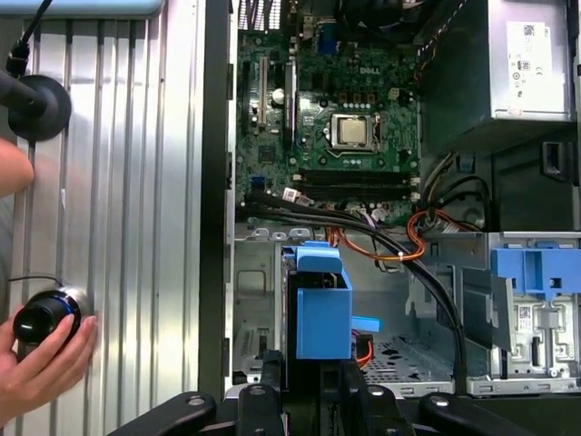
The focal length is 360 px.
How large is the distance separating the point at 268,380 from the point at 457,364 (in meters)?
0.27

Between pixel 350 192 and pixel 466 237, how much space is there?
0.15 metres

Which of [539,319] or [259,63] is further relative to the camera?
[259,63]

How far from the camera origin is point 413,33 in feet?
1.33

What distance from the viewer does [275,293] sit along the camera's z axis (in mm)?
435

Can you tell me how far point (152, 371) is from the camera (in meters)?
0.45

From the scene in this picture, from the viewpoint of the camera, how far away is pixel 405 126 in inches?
18.36

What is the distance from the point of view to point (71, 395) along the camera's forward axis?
438 mm

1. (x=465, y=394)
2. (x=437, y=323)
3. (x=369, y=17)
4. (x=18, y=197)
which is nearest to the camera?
(x=465, y=394)

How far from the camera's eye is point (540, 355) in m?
0.32

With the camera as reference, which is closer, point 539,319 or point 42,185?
point 539,319

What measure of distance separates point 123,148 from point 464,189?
1.474 feet

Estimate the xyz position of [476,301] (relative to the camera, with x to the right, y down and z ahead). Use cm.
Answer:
(17.5, 7.4, 33.6)

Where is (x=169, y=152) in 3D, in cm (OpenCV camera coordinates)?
(-15.6, -9.0, 45.9)

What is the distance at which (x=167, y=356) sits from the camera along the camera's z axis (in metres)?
0.45

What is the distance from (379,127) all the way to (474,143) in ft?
0.38

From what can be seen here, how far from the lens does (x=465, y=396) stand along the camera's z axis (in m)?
0.30

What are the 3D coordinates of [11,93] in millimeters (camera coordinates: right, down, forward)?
(-309, -143, 392)

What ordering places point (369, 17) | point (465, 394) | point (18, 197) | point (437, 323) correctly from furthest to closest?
1. point (18, 197)
2. point (437, 323)
3. point (369, 17)
4. point (465, 394)

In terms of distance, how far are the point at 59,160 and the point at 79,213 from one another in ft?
0.24

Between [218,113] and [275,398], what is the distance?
24.2cm

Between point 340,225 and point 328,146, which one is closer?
point 340,225

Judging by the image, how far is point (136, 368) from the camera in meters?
0.45
